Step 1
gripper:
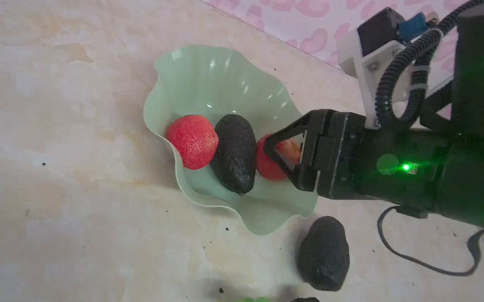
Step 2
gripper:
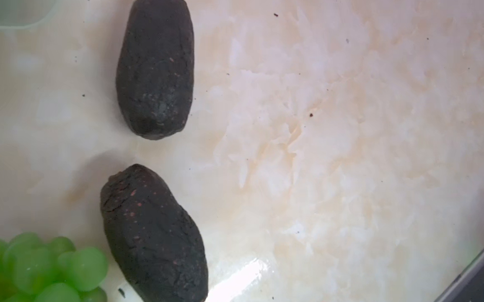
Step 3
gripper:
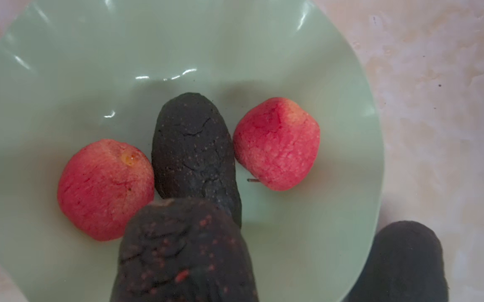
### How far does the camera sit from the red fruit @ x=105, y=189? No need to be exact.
14 cm

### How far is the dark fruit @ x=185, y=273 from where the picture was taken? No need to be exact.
7 cm

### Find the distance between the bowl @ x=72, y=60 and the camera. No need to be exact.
16 cm

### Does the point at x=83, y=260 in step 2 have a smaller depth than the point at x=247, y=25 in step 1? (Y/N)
Y

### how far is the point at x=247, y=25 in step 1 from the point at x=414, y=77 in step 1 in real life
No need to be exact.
40 cm

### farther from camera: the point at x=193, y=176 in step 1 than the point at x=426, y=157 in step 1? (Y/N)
Y

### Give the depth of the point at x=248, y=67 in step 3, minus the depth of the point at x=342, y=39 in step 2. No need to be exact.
-9 cm

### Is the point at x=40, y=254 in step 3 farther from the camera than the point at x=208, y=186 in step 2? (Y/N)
N

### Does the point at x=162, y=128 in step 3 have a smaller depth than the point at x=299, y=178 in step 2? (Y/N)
Y

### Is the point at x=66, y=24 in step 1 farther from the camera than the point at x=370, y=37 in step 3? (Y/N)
Y

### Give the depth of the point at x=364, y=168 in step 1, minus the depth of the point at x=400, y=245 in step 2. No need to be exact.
-5 cm

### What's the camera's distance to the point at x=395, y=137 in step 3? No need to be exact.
27 cm

